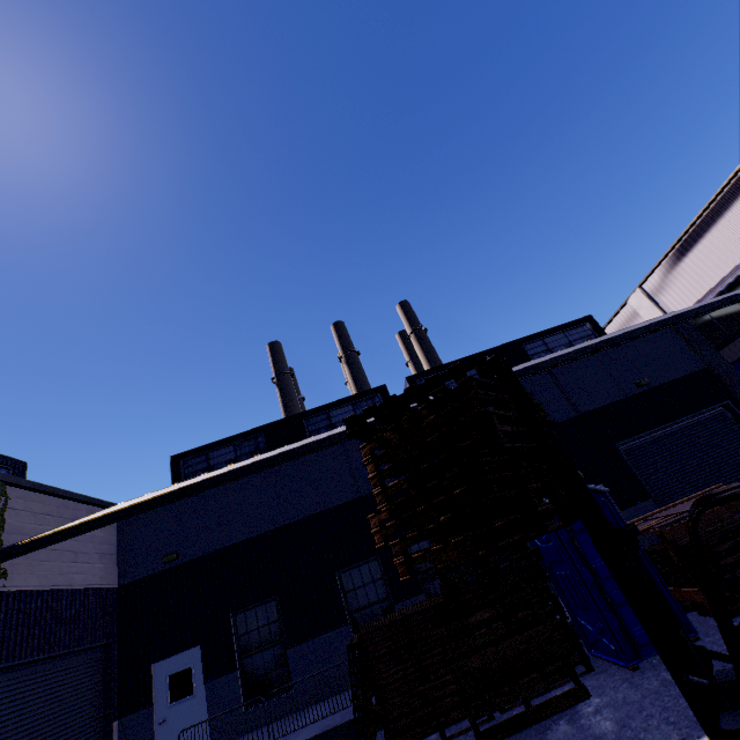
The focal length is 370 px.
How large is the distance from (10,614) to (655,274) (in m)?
25.2

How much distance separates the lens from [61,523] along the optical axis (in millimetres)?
10961

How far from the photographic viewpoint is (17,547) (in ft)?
23.8

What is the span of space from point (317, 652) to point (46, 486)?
30.6 ft

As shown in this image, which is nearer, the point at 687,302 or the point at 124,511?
the point at 124,511

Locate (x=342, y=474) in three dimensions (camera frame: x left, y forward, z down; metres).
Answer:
(1.01, 13.73, 3.88)

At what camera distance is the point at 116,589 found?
1223 cm

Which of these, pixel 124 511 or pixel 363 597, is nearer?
pixel 124 511

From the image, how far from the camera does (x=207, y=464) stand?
17.4 metres

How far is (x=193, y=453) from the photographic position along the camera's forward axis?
17.6 metres

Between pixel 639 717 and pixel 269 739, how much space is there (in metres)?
7.55

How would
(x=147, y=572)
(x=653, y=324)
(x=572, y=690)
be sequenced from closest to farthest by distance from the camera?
(x=572, y=690) → (x=653, y=324) → (x=147, y=572)

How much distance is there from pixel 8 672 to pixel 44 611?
1.28m

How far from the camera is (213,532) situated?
13.0m

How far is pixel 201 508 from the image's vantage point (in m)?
13.4

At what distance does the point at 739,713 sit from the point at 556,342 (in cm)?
1860

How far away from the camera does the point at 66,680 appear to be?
31.9 ft

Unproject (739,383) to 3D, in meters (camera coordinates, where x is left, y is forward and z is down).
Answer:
(-14.45, 14.47, 0.52)

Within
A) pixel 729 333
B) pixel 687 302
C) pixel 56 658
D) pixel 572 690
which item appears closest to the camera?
pixel 572 690

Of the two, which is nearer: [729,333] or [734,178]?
[734,178]

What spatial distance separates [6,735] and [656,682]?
1280 centimetres

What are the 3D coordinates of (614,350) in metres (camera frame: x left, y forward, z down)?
(-10.36, 15.67, -0.81)

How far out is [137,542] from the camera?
1295cm
